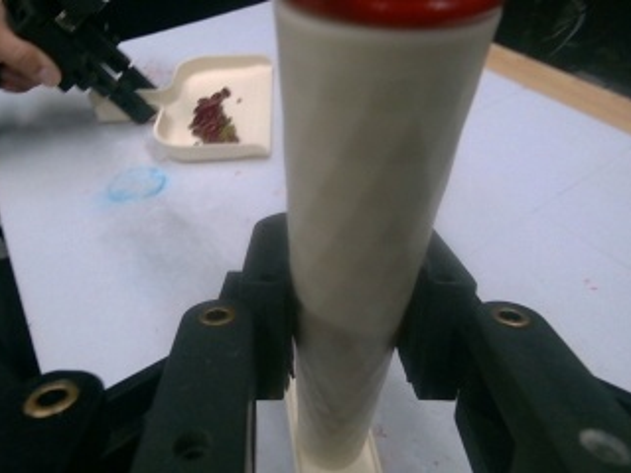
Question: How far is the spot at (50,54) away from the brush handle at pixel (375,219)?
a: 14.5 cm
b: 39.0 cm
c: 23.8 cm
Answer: b: 39.0 cm

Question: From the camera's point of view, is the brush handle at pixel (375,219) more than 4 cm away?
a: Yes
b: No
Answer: a: Yes

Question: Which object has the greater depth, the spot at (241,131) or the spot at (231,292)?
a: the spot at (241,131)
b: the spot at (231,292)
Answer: a: the spot at (241,131)

